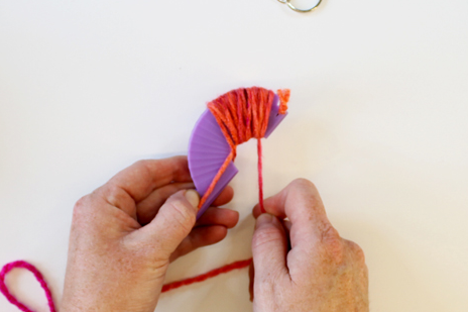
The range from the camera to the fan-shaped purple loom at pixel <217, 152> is 0.275 metres.
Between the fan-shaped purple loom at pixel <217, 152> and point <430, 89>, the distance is 0.140 metres.
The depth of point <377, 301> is 0.315 metres.
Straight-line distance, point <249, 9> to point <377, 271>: 0.177 metres.
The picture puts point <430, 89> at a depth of 0.316 metres.
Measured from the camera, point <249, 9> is 0.313 metres away.
